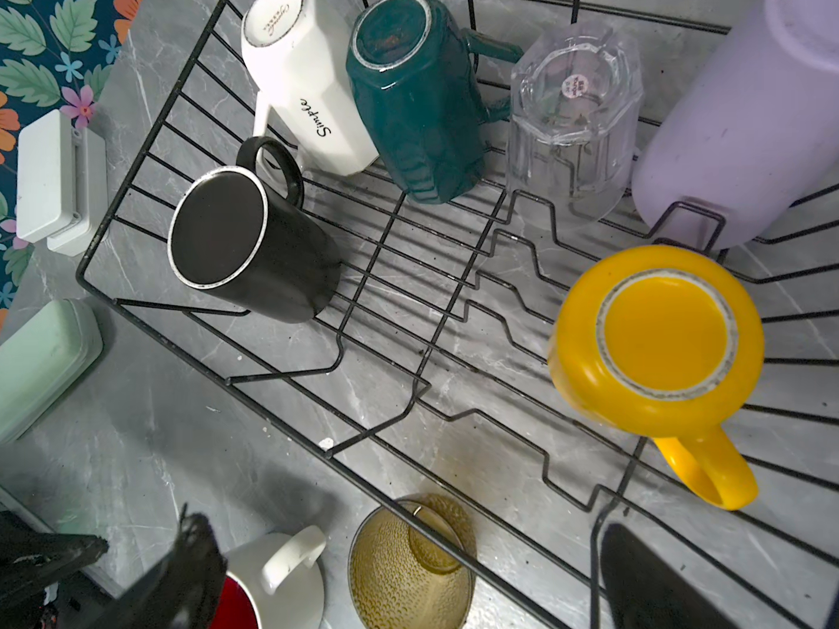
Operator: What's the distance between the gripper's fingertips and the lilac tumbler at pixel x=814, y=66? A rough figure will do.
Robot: 205 mm.
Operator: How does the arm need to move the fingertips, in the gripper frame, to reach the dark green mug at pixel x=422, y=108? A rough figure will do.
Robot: Right by 12 mm / up by 86 mm / forward by 192 mm.
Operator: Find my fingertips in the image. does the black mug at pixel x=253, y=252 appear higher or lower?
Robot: Higher.
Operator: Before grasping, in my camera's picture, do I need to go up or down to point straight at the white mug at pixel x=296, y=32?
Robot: Up.
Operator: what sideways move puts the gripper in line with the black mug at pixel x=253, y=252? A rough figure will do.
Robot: Left by 90 mm.
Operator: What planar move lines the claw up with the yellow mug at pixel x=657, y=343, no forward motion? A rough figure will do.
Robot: Right by 105 mm / up by 5 mm.
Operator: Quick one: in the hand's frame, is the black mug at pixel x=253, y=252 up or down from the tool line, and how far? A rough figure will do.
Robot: Up by 14 mm.
